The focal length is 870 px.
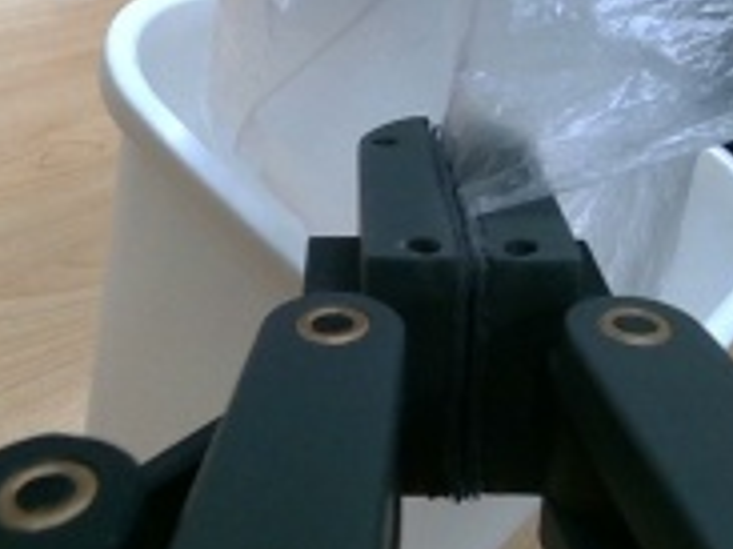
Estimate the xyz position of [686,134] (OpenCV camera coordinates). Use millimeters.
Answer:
(40, -17, 106)

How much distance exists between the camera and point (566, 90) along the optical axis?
0.344ft

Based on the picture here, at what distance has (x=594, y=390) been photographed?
0.07 meters

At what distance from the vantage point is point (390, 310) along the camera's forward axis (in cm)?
8.0

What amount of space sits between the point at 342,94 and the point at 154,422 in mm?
99

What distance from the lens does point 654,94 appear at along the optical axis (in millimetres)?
105

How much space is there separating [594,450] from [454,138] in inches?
1.98

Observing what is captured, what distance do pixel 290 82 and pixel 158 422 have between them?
91 mm

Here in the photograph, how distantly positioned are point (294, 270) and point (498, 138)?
0.04m

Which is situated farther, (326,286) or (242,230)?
(242,230)

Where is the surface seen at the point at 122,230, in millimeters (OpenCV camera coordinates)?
(-50, -9, 178)

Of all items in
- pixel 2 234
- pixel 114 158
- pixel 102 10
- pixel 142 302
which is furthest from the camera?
pixel 102 10

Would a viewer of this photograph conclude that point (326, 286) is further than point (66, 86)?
No

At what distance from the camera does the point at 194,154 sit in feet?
0.44

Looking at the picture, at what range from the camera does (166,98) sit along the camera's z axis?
18.2cm

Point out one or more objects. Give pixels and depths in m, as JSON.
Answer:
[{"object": "bin", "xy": [198, 202], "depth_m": 0.140}]

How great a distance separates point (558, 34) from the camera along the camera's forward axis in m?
0.11

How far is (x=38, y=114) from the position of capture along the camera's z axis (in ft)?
1.24
